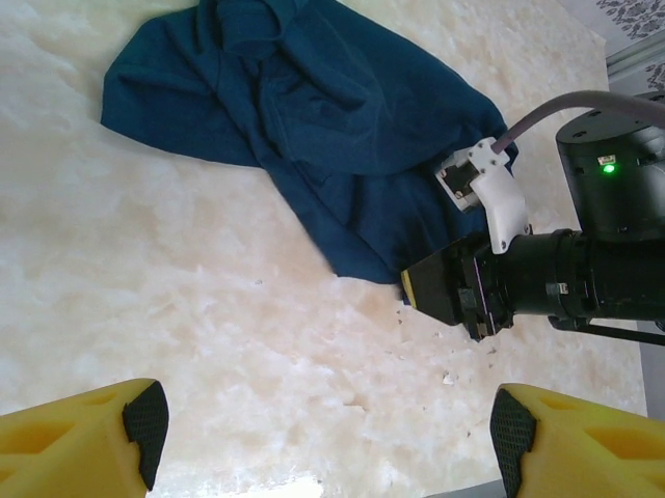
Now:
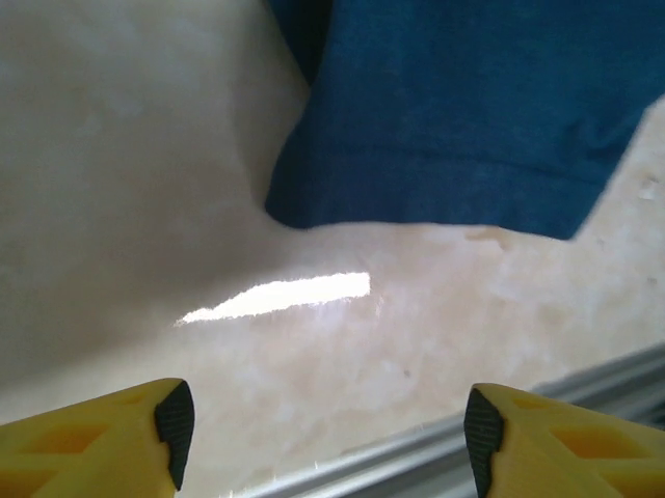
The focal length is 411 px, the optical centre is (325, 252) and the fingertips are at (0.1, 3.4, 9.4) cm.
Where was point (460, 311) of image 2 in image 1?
[345, 446]
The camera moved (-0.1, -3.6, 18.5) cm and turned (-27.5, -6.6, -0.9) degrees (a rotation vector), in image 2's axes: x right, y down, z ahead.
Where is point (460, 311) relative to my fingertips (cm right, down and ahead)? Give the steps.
Same point in image 1: (345, 446)
Lens distortion: small
Without the rotation = (345, 446) rotated by (27.5, 6.6, 0.9) degrees = (388, 237)
Shift in y = 237 − 311 = -74 px
Pixels from centre = 237 − 252 = -15 px
Depth = (focal length × move down − pixels from centre × move ahead) ÷ shift = (411 × (-3.6) − (-15) × 18.5) ÷ (-74) = (-1479.6 − (-277.5)) ÷ (-74) = -1202.1 ÷ (-74) = 16.2 cm
Right of the camera = (x − centre x) × depth ÷ focal length = (460 − 325) × 16.2 ÷ 411 = 5.3 cm
Down from the camera = (y − centre y) × depth ÷ focal length = (311 − 252) × 16.2 ÷ 411 = 2.3 cm
From the fingertips = (right, down, depth) − fingertips = (5.3, 2.3, 16.2) − (0.1, 3.4, 9.4) = (5.2, -1.1, 6.8) cm
If I closed now, would that point be between the fingertips? no
